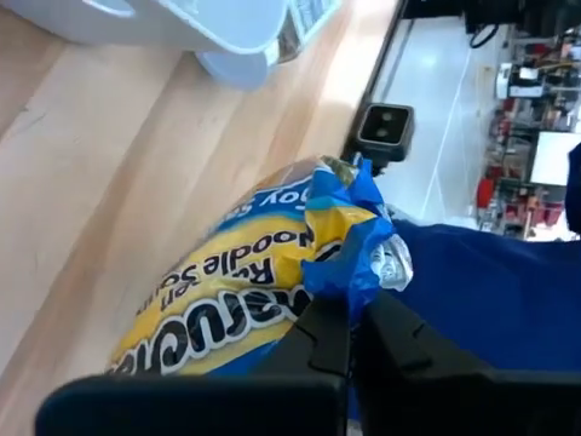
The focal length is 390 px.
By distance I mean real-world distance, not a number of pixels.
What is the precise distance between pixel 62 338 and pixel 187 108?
12.3 cm

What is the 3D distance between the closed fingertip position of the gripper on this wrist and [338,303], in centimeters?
2.4

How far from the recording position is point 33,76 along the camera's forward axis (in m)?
0.145

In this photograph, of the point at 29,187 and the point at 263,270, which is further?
the point at 29,187

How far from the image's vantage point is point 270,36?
0.124m

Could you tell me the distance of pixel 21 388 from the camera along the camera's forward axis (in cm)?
16.1

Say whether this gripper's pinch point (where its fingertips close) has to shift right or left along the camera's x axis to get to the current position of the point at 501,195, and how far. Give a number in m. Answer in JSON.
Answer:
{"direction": "right", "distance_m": 2.627}

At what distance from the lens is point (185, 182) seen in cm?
21.4

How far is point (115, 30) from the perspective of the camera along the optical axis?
0.413 ft

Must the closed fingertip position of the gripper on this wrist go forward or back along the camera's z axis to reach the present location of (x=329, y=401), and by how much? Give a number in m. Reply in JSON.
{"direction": "back", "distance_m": 0.073}

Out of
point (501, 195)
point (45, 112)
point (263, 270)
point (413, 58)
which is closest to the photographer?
point (263, 270)

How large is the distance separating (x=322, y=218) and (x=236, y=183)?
0.154 meters

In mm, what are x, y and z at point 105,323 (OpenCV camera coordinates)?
(-87, 50, 188)

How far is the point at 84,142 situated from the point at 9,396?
10.5 cm

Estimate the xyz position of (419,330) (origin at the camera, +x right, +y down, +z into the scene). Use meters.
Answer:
(0.024, 0.021, 0.071)

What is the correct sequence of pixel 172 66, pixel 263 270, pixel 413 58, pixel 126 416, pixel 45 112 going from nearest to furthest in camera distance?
pixel 126 416, pixel 263 270, pixel 45 112, pixel 172 66, pixel 413 58

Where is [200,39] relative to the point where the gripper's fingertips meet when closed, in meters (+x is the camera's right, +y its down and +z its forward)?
(-0.040, -0.070, 0.001)

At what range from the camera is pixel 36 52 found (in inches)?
5.71

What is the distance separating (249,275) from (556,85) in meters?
5.402

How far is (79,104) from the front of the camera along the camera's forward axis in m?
0.160

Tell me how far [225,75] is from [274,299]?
146 millimetres

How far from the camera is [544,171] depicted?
4402 mm

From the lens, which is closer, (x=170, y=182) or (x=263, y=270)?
(x=263, y=270)

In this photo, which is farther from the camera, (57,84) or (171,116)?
(171,116)

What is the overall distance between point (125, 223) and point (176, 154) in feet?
0.144

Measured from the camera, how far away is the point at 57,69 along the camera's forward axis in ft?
0.497

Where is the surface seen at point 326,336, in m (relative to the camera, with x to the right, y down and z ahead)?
(0.006, 0.021, 0.069)
